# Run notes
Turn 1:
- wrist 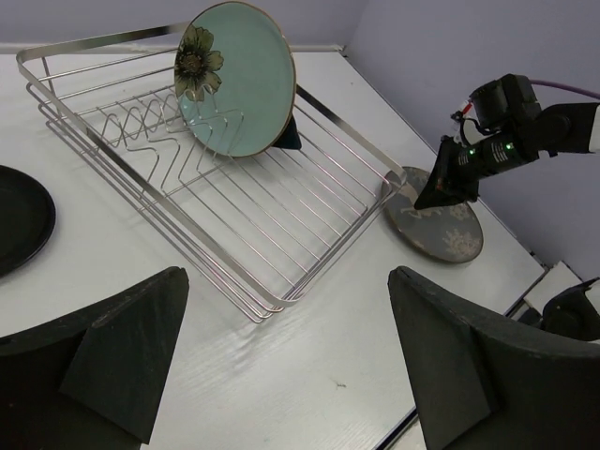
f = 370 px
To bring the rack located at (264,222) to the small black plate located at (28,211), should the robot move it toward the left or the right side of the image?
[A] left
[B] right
[A]
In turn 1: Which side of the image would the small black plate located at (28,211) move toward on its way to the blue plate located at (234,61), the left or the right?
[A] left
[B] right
[B]
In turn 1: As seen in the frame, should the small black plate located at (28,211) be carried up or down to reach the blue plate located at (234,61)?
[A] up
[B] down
[A]
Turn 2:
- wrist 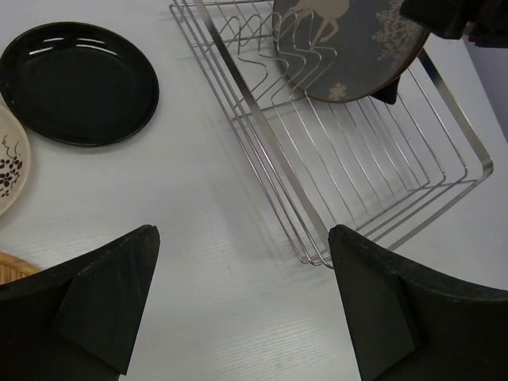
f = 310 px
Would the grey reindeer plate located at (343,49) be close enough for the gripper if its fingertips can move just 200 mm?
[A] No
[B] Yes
[A]
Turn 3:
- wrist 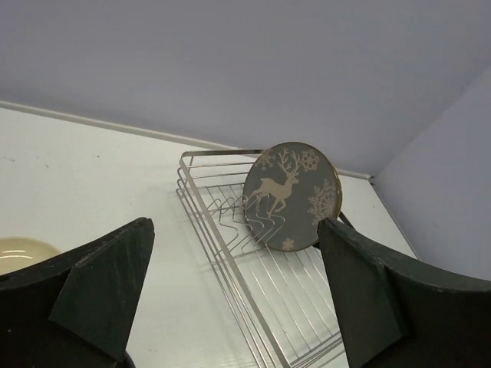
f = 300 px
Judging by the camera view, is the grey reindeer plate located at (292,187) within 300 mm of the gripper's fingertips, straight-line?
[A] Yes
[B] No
[B]
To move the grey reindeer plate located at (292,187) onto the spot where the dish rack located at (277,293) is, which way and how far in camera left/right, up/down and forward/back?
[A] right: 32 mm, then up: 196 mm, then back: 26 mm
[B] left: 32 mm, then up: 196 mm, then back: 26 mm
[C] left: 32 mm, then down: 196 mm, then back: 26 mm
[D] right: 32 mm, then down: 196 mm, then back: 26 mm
[C]
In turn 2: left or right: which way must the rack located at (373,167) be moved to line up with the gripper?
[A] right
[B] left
[B]
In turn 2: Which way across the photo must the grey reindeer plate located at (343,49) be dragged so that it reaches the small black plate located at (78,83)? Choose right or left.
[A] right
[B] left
[B]
